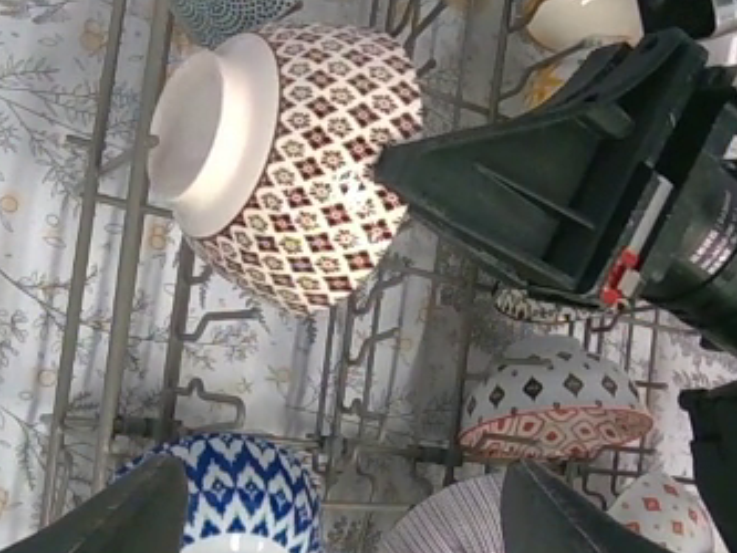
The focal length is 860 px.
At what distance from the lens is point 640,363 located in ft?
2.167

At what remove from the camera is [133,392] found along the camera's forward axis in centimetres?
46.0

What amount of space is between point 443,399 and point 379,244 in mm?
283

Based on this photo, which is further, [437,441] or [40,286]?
[437,441]

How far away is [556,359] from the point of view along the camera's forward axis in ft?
1.593

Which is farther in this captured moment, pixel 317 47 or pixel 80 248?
pixel 80 248

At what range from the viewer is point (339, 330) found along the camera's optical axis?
1.730 ft

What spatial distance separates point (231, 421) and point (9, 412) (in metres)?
0.120

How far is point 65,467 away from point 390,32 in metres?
0.323

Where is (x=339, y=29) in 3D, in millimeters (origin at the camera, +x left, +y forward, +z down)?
(10, 315, -87)

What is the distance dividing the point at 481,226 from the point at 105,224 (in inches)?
9.41

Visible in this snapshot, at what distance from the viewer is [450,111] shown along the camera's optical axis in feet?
1.869

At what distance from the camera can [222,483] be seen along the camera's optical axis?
1.193ft

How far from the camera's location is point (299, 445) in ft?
1.649

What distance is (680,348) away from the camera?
0.686 meters

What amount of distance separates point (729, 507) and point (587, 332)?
0.261 meters

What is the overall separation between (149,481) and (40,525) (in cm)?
34.3

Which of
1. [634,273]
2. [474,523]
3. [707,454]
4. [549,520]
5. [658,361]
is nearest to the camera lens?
[549,520]

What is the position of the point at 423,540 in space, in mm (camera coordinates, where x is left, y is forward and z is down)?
(-29, 440, 139)

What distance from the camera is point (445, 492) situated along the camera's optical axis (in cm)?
44.9

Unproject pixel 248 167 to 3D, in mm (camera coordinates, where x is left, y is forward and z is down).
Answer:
(39, 287, -35)

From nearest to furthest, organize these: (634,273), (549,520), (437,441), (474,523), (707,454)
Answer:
(549,520), (634,273), (707,454), (474,523), (437,441)
